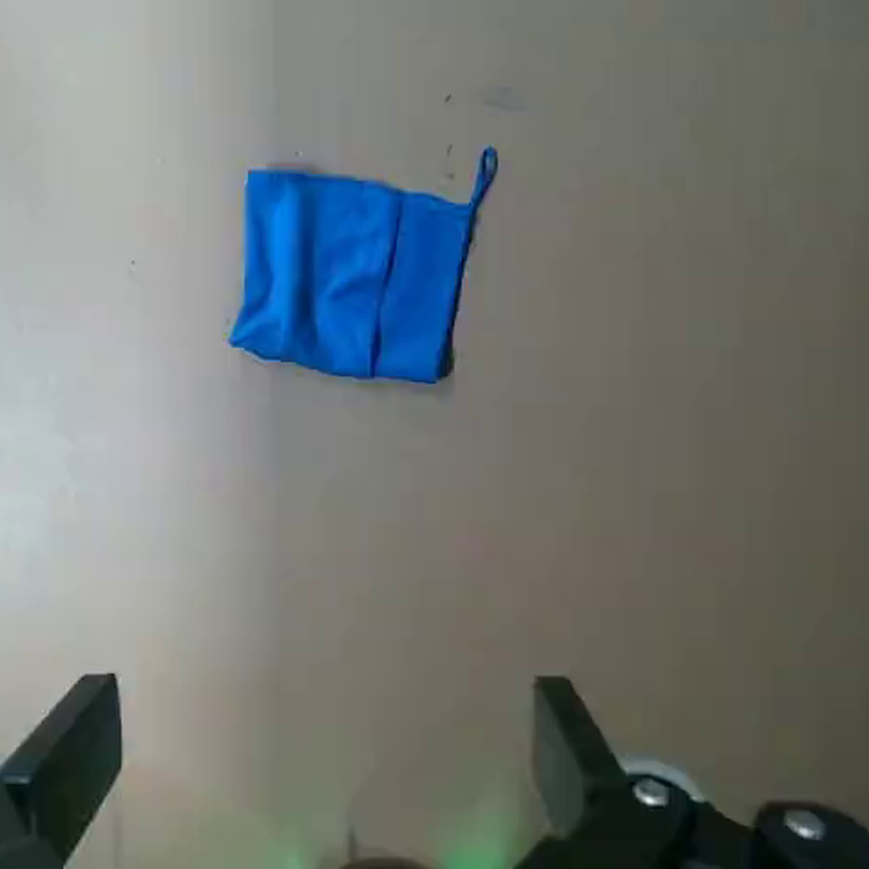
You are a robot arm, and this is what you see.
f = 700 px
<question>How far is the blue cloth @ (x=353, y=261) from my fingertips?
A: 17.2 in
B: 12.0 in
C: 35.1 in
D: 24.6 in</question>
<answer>A</answer>
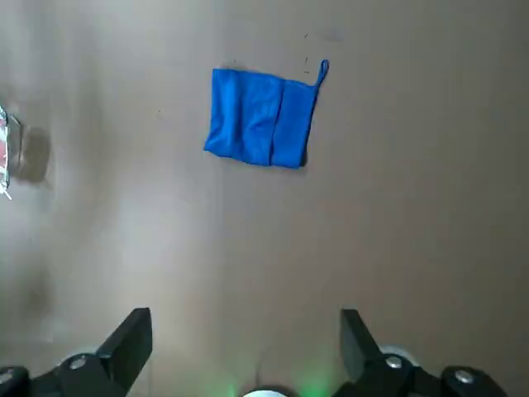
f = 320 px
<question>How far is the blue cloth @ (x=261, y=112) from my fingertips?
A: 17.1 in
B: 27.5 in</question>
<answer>A</answer>
